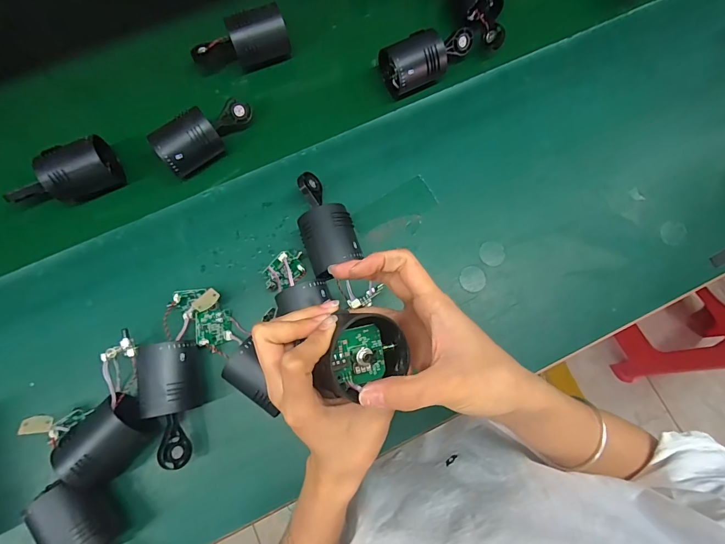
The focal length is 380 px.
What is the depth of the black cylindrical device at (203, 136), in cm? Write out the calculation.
Opposite edges: (161, 161), (248, 105)
Physical span ≈ 11.8 cm
Span in pixels = √((248 - 161)² + (161 - 105)²) = 103 px
Distance = focal length · physical span / span in pixels = 380 · 11.8 / 103 = 43.5 cm
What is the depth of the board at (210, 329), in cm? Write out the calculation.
Opposite edges: (215, 308), (215, 346)
Physical span ≈ 3.9 cm
Span in pixels = 346 - 308 = 38 px
Distance = focal length · physical span / span in pixels = 380 · 3.9 / 38 = 39.0 cm
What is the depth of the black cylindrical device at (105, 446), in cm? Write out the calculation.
Opposite edges: (57, 478), (137, 400)
Physical span ≈ 10.3 cm
Span in pixels = √((137 - 57)² + (478 - 400)²) = 112 px
Distance = focal length · physical span / span in pixels = 380 · 10.3 / 112 = 34.9 cm
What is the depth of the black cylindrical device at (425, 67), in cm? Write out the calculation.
Opposite edges: (382, 78), (472, 34)
Physical span ≈ 12.1 cm
Span in pixels = √((472 - 382)² + (78 - 34)²) = 100 px
Distance = focal length · physical span / span in pixels = 380 · 12.1 / 100 = 46.0 cm
